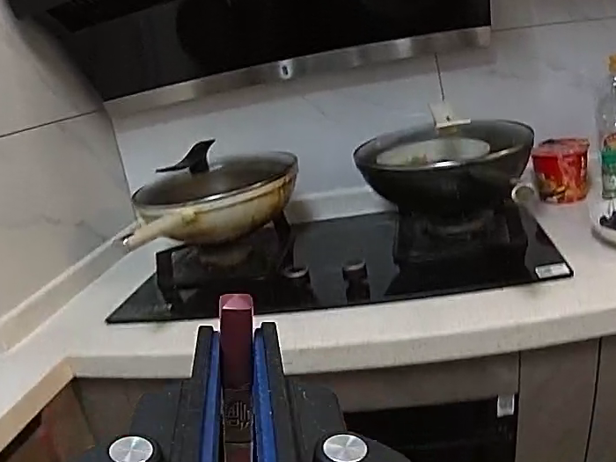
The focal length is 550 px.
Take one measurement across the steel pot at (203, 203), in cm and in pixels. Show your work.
Physical span ≈ 30.3 cm
Edge pixels: (133, 195), (293, 188)
Span in pixels = √((293 − 133)² + (195 − 188)²) = 160 px
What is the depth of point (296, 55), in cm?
110.9
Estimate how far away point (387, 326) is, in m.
0.70
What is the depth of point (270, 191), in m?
0.94
